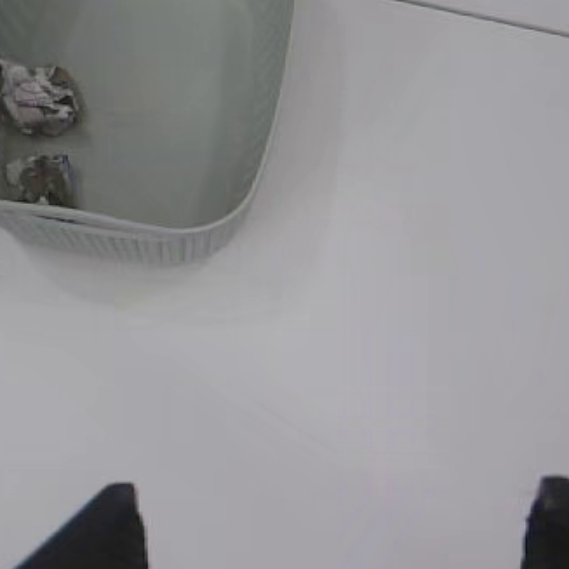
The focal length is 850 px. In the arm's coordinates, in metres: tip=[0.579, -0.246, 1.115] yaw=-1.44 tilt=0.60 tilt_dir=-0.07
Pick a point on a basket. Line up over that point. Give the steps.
Basket: pixel (169, 32)
Where the gripper would land: (235, 476)
Offset right in the image ~ -0.040 m
Offset up in the image ~ 0.255 m
Image right, in the arm's axes = (cos(yaw), sin(yaw)) = (cos(-1.44), sin(-1.44)) = (0.130, -0.991)
Image up, in the arm's axes = (-sin(yaw), cos(yaw)) = (0.991, 0.130)
Move = offset right * image right + offset up * image up = -0.040 * (0.130, -0.991) + 0.255 * (0.991, 0.130) = (0.248, 0.073) m
New position = tip + move = (0.579, -0.246) + (0.248, 0.073) = (0.827, -0.173) m
Distance to move = sqrt(0.248**2 + 0.073**2) = 0.259 m
Lined up already (within 0.02 m)? 0.259 >= 0.02, so no
